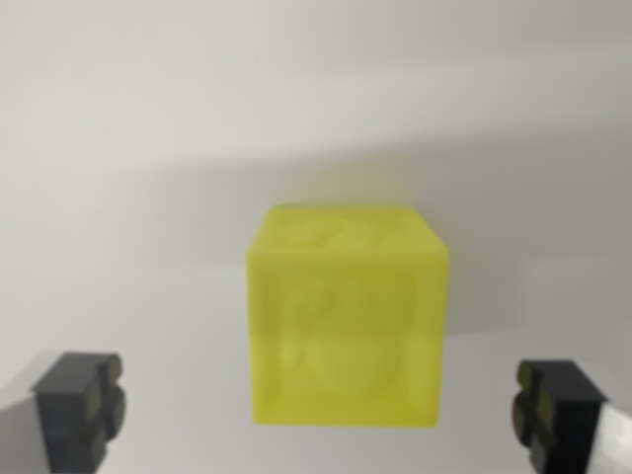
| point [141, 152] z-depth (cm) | 17.3 |
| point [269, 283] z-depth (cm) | 13.2 |
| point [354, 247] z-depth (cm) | 14.0 |
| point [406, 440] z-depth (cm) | 20.5 |
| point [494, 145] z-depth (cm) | 17.0 |
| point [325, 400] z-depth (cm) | 14.3 |
